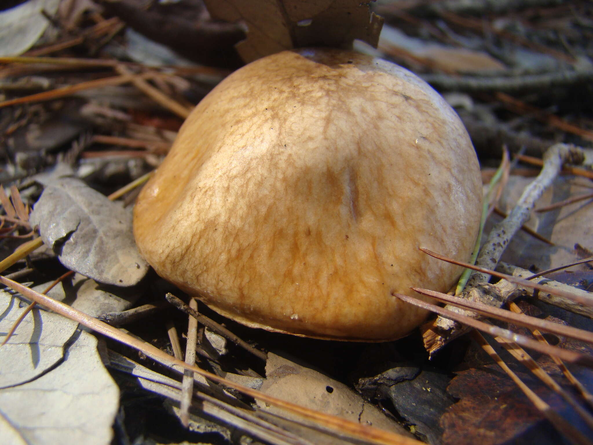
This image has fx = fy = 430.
Question: How much distance separates the camera from the fallen twig located at (503, 240)? Report lengths in cm. No need to be exact. Reply in plain English.
Answer: The fallen twig located at (503, 240) has a depth from the camera of 10 cm.

Question: What's the distance to the gray dried leaf located at (89, 232) from the camera position? Report lengths in cm. No need to be exact. Reply in plain English.
Answer: The range from the camera to the gray dried leaf located at (89, 232) is 10 cm.

Question: How far does the camera sit from the small branch located at (189, 361)? Report lengths in cm. No need to be exact. Reply in plain English.
Answer: The distance between the lens and the small branch located at (189, 361) is 8 cm.

Question: Tell me how far into the scene the surface at (180, 270) sits, measured from the camera. Report lengths in cm. No need to be exact. Reply in plain English.
Answer: The surface at (180, 270) has a depth from the camera of 8 cm.

Question: Is the surface at (430, 307) at less than 20 cm from the camera?
Answer: Yes.

